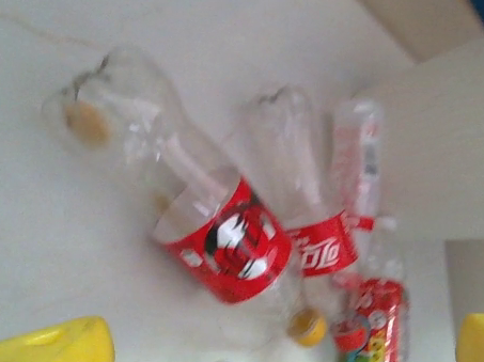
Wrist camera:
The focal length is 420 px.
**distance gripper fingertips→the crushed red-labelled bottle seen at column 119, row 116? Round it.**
17 cm

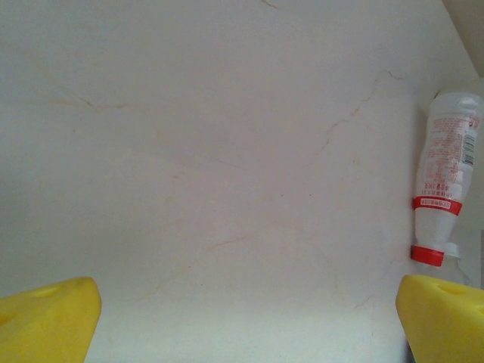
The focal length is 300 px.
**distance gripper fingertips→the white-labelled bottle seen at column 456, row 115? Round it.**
36 cm

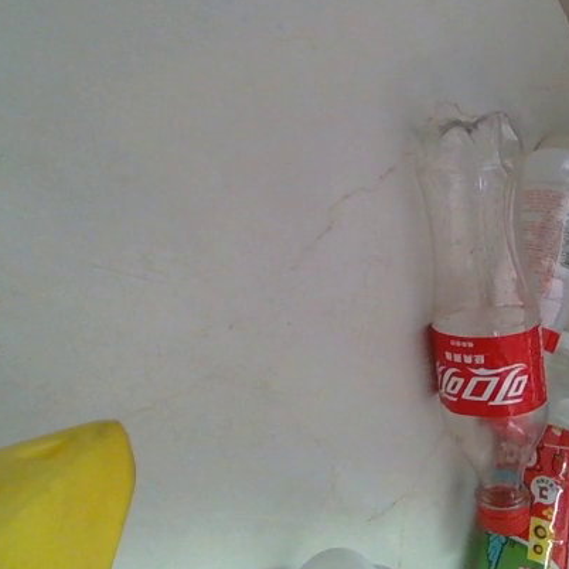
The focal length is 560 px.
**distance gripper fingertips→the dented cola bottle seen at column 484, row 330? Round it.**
21 cm

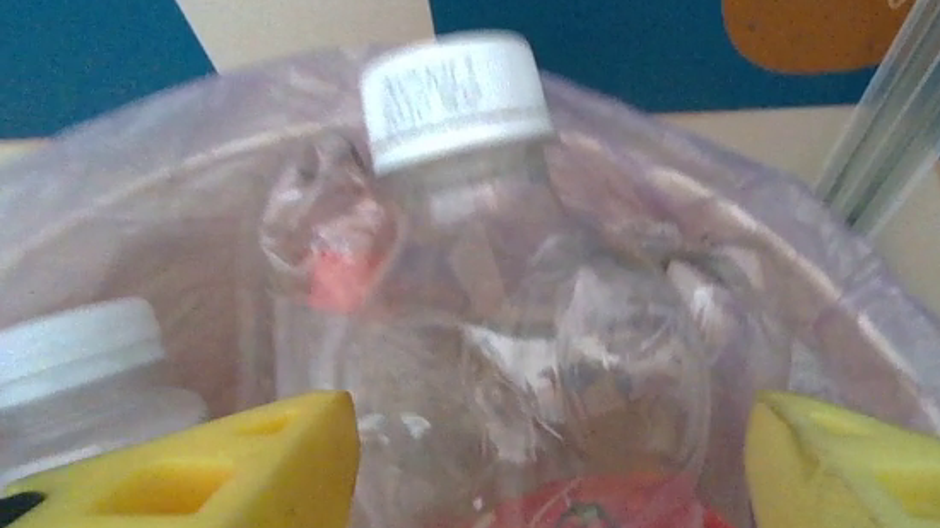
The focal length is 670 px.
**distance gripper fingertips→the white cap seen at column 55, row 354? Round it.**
14 cm

